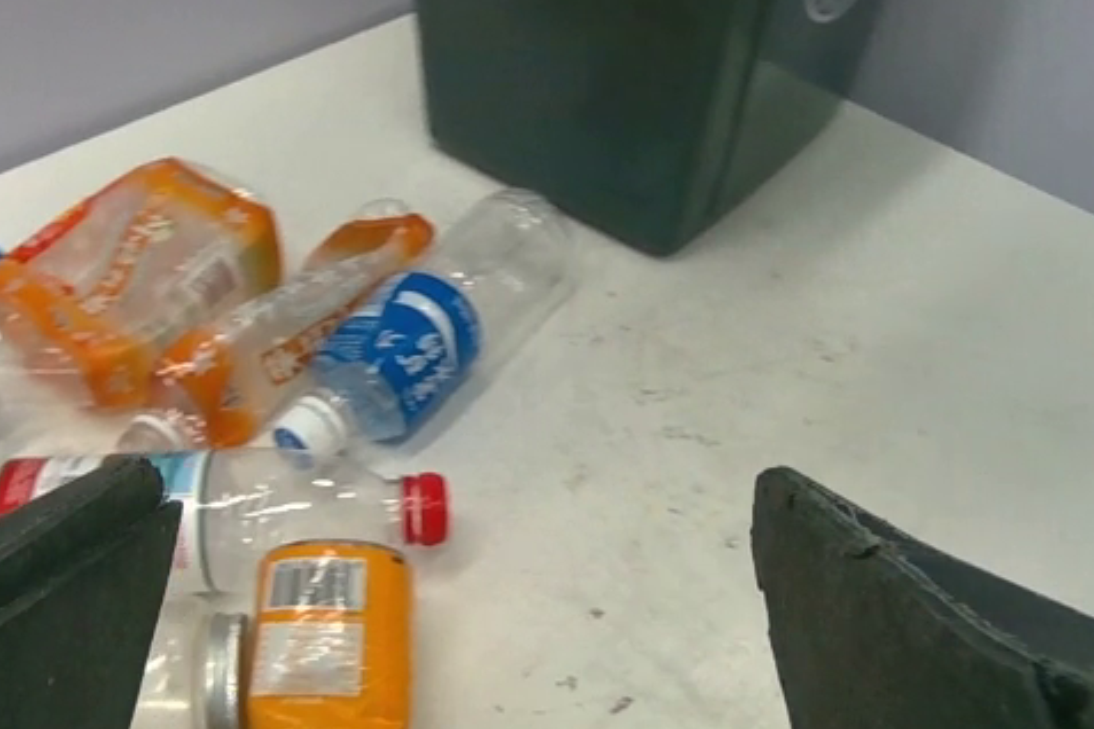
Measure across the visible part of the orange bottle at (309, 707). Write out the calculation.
Real size ≈ 5.9 cm
Opposite edges: (246, 707), (411, 707)
Size in pixels = 411 - 246 = 165 px
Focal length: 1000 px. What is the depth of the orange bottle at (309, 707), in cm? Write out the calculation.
Distance = focal length × real size / size in pixels = 1000 × 5.9 / 165 = 35.8 cm
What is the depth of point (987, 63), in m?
0.737
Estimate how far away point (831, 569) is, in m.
0.115
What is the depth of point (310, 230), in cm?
63.9
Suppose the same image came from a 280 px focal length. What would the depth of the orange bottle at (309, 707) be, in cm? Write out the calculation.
Distance = focal length × real size / size in pixels = 280 × 5.9 / 165 = 10.0 cm
